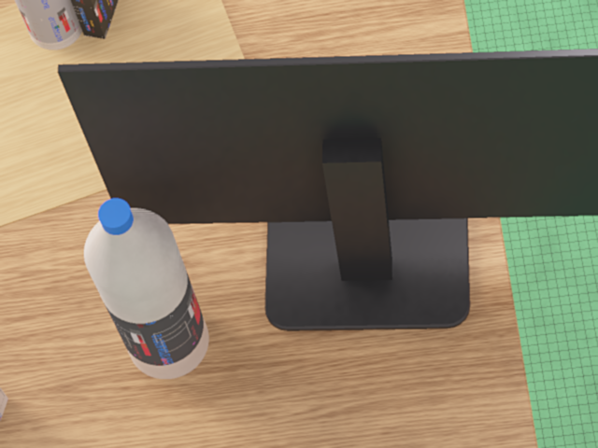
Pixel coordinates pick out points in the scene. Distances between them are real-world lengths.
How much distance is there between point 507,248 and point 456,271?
811mm

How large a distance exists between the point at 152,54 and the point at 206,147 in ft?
1.294

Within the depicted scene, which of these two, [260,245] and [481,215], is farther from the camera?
[260,245]

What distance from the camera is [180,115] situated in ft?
5.049

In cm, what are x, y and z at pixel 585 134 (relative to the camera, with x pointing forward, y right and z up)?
(155.6, 26.6, 8.3)

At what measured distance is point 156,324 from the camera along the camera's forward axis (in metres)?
1.650

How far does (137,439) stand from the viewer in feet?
5.758

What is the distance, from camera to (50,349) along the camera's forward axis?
180.9 centimetres

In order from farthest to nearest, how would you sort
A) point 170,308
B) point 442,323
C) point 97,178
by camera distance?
point 97,178, point 442,323, point 170,308

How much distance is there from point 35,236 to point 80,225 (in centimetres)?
5.2

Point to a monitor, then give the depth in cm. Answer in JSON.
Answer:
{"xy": [350, 164], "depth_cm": 156.3}

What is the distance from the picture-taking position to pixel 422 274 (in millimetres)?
1797

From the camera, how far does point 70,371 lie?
70.69 inches

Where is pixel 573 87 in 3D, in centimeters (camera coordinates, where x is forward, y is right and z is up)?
(147.9, 24.2, 12.1)

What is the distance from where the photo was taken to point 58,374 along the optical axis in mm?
1795

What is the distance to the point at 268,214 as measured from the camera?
1.720 m

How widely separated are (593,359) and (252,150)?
106.0 cm
